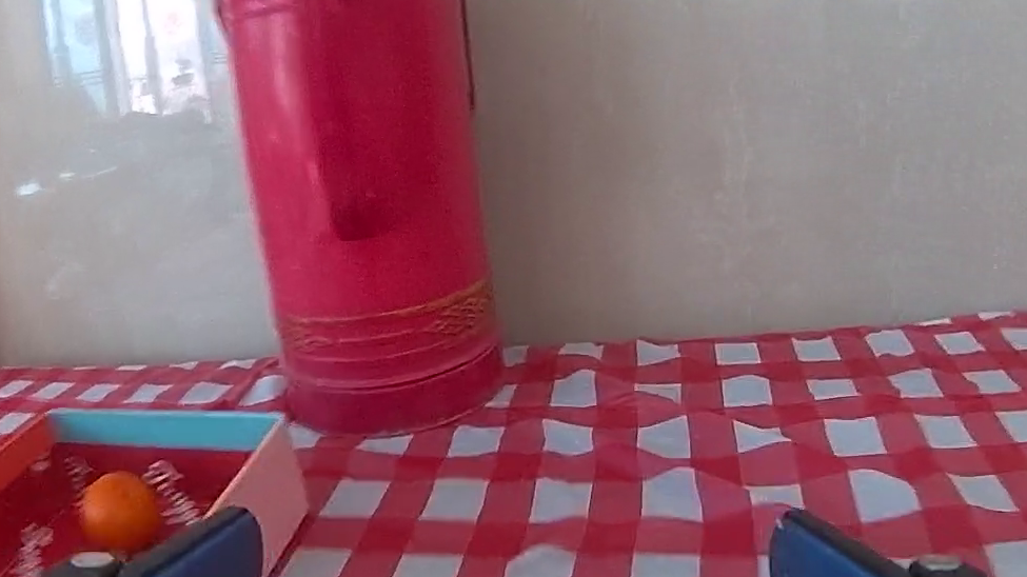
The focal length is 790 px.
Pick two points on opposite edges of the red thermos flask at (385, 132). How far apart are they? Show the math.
Physical span ≈ 13.6 cm
Edges: (245, 147), (470, 124)
Apparent span = sqrt((470 - 245)^2 + (147 - 124)^2) = 226 px
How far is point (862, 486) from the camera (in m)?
0.356
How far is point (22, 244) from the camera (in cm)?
65.0
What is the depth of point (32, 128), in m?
0.608
